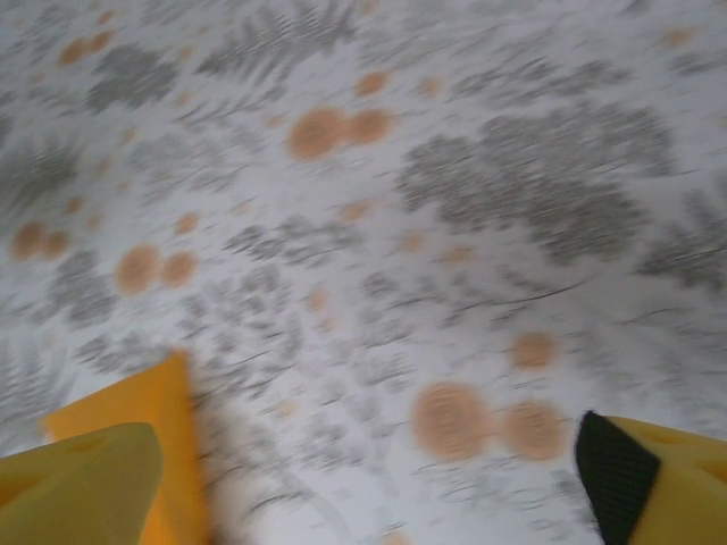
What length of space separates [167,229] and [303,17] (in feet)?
0.704

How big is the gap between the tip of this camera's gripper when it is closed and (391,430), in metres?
0.151

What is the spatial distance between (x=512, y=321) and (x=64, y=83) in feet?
1.734

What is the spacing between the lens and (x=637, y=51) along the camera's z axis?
0.262m

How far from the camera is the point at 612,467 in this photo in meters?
0.082

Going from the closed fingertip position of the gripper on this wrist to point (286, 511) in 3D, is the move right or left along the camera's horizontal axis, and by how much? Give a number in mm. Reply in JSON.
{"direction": "left", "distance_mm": 45}

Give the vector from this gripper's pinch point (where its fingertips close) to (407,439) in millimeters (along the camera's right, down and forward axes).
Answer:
(20, 52, 138)

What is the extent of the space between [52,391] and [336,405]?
23.1 cm

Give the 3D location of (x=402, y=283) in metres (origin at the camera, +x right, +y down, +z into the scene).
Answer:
(0.021, 0.007, 0.263)

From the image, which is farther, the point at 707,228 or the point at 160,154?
the point at 160,154

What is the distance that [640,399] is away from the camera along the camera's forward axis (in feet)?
0.667

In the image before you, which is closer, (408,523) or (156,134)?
(408,523)

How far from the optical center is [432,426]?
0.229 m

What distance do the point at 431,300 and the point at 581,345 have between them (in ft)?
0.264

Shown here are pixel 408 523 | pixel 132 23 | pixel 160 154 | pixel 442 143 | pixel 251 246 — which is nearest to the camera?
pixel 408 523

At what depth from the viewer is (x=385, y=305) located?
0.261m

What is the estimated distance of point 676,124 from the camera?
0.241 m

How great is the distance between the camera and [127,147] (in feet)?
1.311

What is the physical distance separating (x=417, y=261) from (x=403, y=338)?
4.7 cm

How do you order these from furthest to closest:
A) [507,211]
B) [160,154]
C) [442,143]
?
[160,154]
[442,143]
[507,211]

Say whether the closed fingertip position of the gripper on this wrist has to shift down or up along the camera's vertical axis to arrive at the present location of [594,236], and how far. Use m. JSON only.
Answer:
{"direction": "up", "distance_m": 0.055}

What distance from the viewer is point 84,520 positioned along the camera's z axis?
7.0 centimetres

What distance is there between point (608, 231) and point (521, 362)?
0.084 metres

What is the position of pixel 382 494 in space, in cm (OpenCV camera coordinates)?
(0.8, 11.4, 22.6)

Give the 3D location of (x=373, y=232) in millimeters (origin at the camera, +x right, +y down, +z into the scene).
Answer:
(4, -25, 282)

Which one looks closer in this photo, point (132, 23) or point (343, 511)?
point (343, 511)

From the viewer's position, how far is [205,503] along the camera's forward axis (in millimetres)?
256
